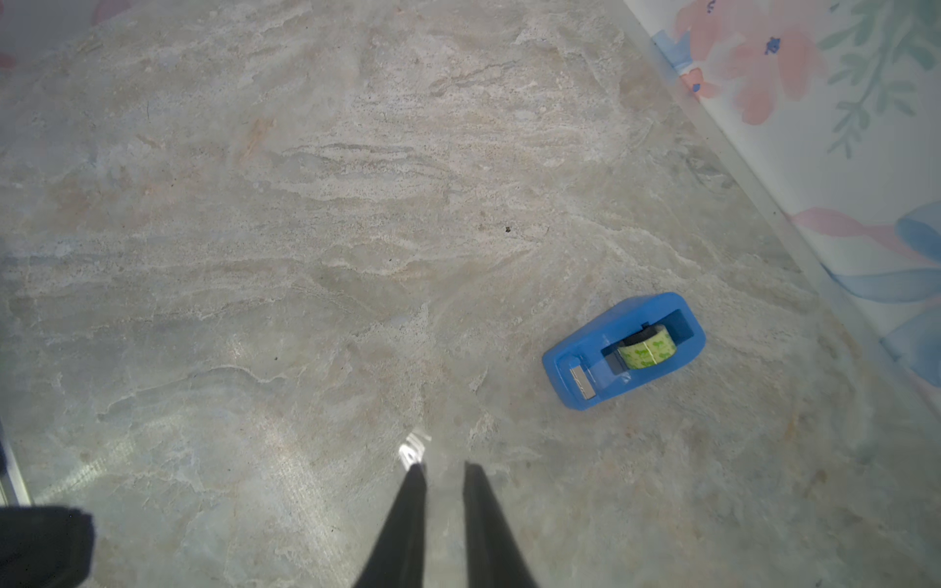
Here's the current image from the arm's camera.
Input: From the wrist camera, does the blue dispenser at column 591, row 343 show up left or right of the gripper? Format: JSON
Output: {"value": "right"}
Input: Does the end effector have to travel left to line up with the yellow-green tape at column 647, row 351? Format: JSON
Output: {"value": false}
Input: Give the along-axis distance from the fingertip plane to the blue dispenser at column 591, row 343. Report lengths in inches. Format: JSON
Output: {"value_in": 6.6}
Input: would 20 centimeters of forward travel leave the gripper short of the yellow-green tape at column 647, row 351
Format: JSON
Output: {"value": false}
